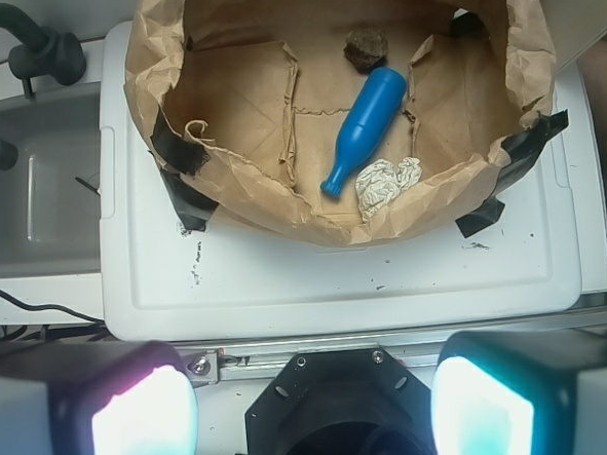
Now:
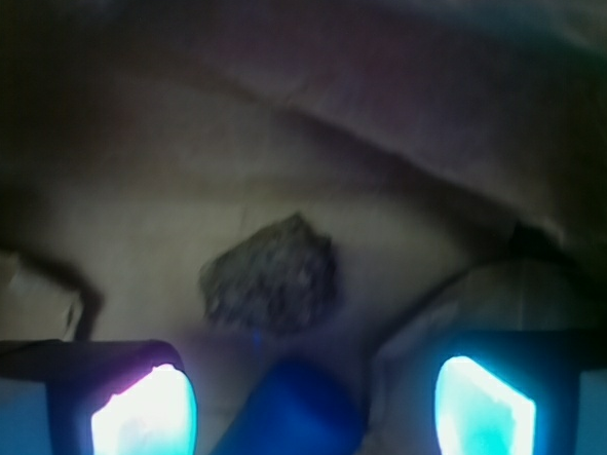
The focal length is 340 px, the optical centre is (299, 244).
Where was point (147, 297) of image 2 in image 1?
[309, 56]
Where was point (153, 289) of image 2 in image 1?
[311, 53]
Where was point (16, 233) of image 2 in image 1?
[257, 39]
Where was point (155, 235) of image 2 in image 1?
[310, 35]
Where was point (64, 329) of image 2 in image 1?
[279, 69]
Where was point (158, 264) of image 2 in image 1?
[312, 44]
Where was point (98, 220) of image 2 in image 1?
[289, 32]
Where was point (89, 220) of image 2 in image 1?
[286, 32]
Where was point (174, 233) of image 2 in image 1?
[317, 34]
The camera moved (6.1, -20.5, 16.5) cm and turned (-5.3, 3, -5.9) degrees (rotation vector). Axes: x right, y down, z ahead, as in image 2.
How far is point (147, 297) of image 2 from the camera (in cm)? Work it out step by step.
In image 1: (309, 56)
Lens distortion: small
Corrected for the turn = (309, 56) rotated by (5.3, -3, 5.9) degrees = (313, 14)
Parallax in y = 14 − 297 = -283 px
Pixels from centre = 14 − 244 = -230 px
Depth = (focal length × move down − pixels from centre × move ahead) ÷ parallax = (340 × (-20.5) − (-230) × 16.5) ÷ (-283) = (-6970 − (-3795)) ÷ (-283) = -3175 ÷ (-283) = 11.2 cm
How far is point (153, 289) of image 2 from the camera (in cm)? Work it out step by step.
In image 1: (311, 53)
Lens distortion: small
Corrected for the turn = (311, 53) rotated by (5.3, -3, 5.9) degrees = (316, 11)
Parallax in y = 11 − 289 = -278 px
Pixels from centre = 11 − 244 = -233 px
Depth = (focal length × move down − pixels from centre × move ahead) ÷ parallax = (340 × (-20.5) − (-233) × 16.5) ÷ (-278) = (-6970 − (-3844.5)) ÷ (-278) = -3125.5 ÷ (-278) = 11.2 cm
